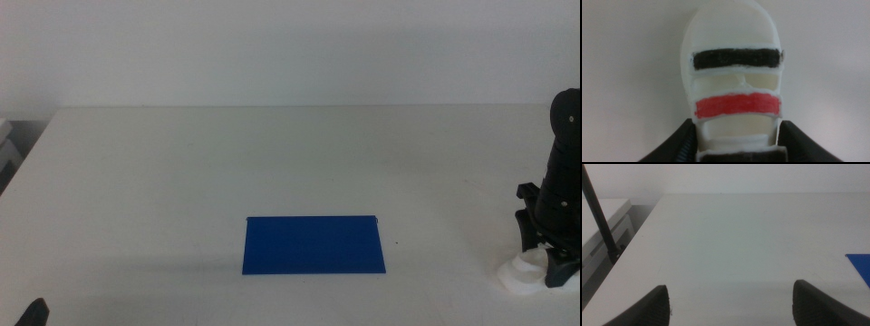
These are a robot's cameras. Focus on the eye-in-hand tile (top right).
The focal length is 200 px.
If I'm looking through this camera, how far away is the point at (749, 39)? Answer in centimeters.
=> The range from the camera to the point at (749, 39) is 9.8 cm.
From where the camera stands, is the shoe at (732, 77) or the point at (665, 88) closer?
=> Checking the shoe at (732, 77) against the point at (665, 88), the one with less depth is the shoe at (732, 77).
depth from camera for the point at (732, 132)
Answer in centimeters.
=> From where the picture was taken, the point at (732, 132) is about 9.6 cm away.
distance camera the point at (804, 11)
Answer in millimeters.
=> The distance from the camera to the point at (804, 11) is 149 mm.
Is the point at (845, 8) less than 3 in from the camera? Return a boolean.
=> False
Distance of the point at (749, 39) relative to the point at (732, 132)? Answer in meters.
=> The vector from the point at (732, 132) to the point at (749, 39) has a length of 0.045 m.
